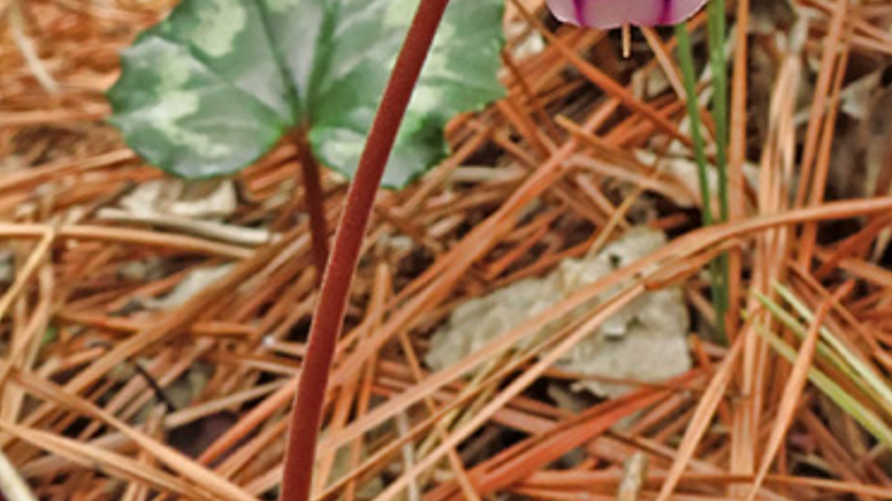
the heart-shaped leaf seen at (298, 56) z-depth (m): 0.112
